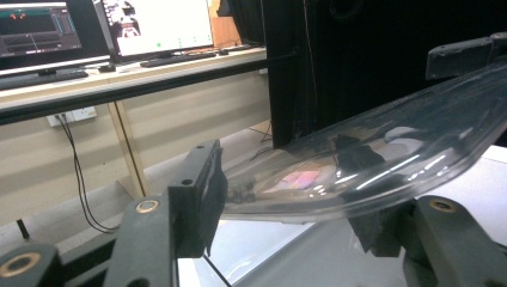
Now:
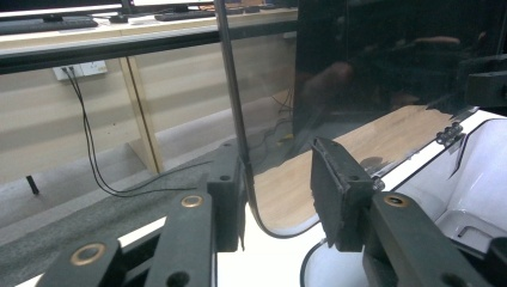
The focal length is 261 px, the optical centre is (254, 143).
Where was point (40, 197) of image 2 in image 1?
[30, 242]
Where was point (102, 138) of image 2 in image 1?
[92, 177]
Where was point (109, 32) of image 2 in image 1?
[98, 81]
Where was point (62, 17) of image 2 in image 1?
[56, 70]
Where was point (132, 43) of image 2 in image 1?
[117, 90]
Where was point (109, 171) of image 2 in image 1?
[100, 210]
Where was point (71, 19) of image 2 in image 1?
[64, 72]
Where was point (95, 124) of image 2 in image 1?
[85, 165]
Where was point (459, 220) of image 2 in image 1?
hidden
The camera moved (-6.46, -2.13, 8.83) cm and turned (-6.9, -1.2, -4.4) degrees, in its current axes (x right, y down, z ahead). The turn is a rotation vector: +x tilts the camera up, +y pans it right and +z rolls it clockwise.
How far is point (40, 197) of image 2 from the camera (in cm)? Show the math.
In image 1: (30, 242)
Lens distortion: small
Corrected for the turn = (30, 242) rotated by (6.9, 1.2, 4.4) degrees = (41, 190)
Shift in y = 190 - 197 = -7 px, too small to triangulate
Depth by eye ≈ 127.9 cm
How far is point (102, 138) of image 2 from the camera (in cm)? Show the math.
In image 1: (92, 177)
Lens distortion: small
Corrected for the turn = (92, 177) rotated by (6.9, 1.2, 4.4) degrees = (99, 133)
Shift in y = 133 - 138 = -5 px, too small to triangulate
Depth by eye ≈ 114.0 cm
